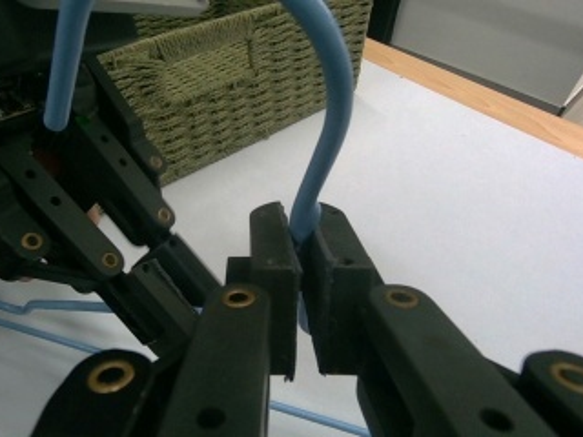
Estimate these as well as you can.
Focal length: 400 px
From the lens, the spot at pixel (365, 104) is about 43.8 centimeters away.
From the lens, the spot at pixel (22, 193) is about 10.7 centimeters away.
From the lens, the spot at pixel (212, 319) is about 6.3 centimeters away.
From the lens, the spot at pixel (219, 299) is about 6.9 centimeters away.
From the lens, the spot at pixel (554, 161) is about 39.3 centimeters away.
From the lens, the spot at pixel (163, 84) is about 28.4 centimeters away.
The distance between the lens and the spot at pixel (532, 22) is 144.9 centimeters.
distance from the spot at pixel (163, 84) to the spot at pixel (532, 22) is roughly 160.1 centimeters
